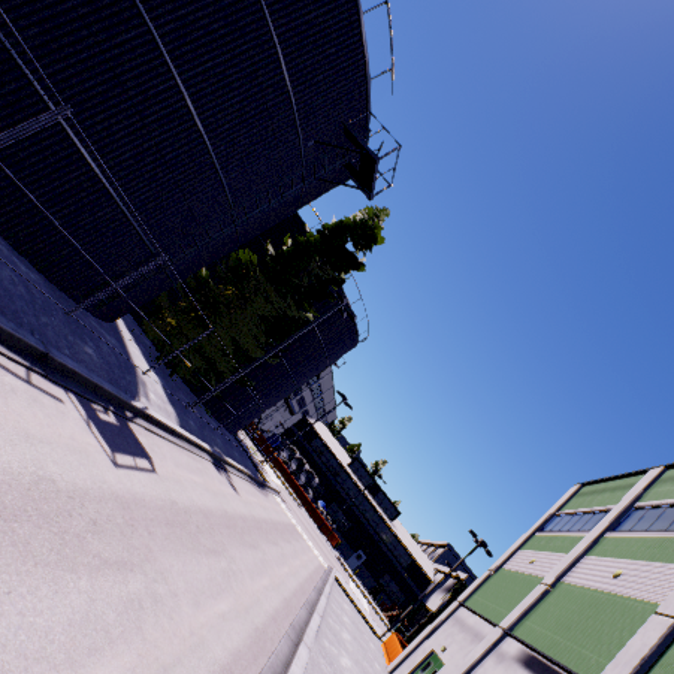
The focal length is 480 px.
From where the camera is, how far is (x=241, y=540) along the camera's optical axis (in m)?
14.9

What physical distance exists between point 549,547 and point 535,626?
22.7 ft

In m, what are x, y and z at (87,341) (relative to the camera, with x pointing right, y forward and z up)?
(-7.08, 14.45, -0.18)

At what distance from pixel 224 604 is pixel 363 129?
54.3 ft

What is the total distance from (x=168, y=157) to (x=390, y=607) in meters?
64.1

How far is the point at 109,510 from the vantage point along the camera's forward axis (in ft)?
25.5

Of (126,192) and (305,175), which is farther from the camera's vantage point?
(305,175)

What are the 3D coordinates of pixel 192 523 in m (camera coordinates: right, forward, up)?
(-3.33, 11.35, -4.40)

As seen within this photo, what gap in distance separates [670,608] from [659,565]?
2.88 meters

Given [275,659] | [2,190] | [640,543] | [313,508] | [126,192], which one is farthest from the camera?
[313,508]

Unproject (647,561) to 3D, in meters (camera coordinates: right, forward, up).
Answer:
(10.10, 14.36, -7.29)

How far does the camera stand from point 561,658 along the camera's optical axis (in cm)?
1337

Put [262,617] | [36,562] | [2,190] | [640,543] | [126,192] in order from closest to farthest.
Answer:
[36,562] < [262,617] < [2,190] < [126,192] < [640,543]

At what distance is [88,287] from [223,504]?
8345 mm

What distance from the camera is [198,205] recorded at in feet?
54.1

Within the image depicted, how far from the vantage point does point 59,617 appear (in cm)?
489

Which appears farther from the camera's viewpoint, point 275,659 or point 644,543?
point 644,543

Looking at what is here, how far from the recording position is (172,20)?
13.0 metres

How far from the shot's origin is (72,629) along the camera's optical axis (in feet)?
16.2

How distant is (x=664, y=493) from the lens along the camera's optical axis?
1775 cm

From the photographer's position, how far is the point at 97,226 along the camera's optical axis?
14838mm

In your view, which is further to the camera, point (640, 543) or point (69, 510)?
point (640, 543)

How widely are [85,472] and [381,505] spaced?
223 ft
